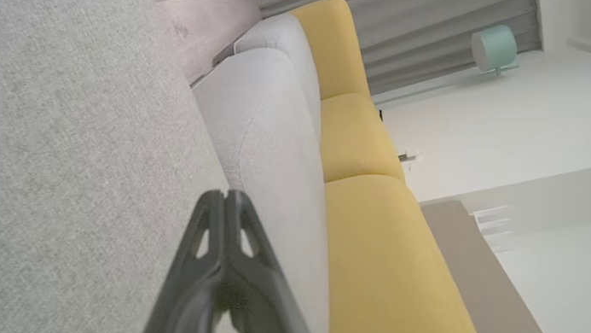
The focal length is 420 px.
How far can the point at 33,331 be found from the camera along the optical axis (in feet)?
0.440

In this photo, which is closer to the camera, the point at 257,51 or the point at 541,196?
the point at 257,51

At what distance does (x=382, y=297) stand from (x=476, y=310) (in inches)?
19.12

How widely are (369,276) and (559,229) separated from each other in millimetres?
1292

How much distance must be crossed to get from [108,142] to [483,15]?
12.650ft

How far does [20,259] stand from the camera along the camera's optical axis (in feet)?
0.442

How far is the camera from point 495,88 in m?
3.131

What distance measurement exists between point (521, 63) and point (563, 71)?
0.413 m

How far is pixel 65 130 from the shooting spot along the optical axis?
0.173 m

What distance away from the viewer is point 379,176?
1.754 meters

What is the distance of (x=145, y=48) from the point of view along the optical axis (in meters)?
0.285

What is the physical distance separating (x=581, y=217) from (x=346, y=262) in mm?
1355

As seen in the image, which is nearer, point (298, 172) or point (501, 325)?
point (298, 172)

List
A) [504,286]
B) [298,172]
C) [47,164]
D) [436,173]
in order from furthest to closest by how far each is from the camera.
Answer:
[436,173]
[504,286]
[298,172]
[47,164]

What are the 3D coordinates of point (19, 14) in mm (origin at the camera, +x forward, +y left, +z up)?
(162, 119, 66)

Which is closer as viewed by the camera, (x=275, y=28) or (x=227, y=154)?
(x=227, y=154)

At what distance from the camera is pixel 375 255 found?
50.34 inches

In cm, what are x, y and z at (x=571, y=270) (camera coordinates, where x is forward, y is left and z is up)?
(182.4, -108.0, -41.1)

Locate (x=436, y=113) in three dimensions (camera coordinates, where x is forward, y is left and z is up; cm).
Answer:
(301.9, -92.9, 36.0)

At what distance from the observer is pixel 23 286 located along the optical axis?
5.27 inches

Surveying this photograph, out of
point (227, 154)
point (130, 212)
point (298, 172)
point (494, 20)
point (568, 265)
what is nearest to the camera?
point (130, 212)

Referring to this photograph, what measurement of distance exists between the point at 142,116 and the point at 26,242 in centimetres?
12.6

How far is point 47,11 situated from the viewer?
0.182 metres
